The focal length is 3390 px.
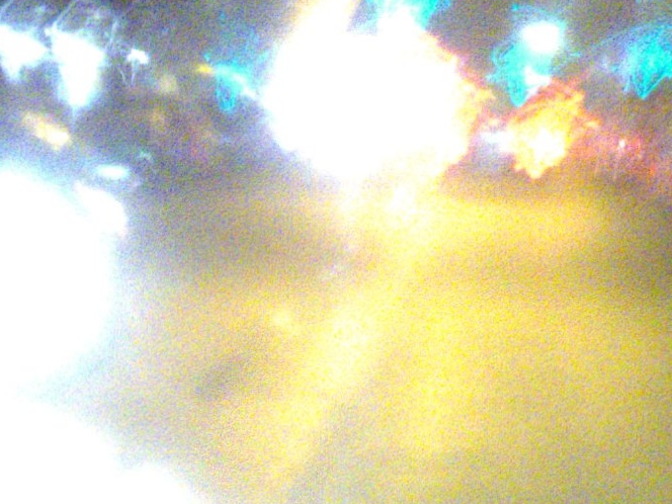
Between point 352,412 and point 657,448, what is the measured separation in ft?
8.31

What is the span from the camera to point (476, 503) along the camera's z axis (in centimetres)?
1307

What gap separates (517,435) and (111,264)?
2.84m

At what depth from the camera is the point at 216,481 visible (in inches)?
547

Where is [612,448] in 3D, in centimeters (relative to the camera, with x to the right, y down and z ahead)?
(124, 88, 1523)

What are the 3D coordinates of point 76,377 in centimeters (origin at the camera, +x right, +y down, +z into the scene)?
(-135, 64, 1775)

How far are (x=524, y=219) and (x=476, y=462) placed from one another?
39743mm

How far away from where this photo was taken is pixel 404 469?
14382 mm

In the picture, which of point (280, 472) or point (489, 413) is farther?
point (489, 413)

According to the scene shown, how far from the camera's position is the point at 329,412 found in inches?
668

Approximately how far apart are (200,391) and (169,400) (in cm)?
54

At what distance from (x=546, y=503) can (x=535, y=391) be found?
578cm

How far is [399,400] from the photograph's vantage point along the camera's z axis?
17435mm

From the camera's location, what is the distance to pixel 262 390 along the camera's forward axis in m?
18.7

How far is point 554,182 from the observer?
178ft

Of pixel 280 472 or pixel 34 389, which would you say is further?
pixel 34 389

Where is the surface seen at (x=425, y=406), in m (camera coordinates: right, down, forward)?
(0.46, 0.78, 17.24)

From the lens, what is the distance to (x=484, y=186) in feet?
178

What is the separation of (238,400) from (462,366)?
2875 mm

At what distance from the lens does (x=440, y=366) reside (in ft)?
66.6

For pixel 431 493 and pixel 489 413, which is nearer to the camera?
pixel 431 493
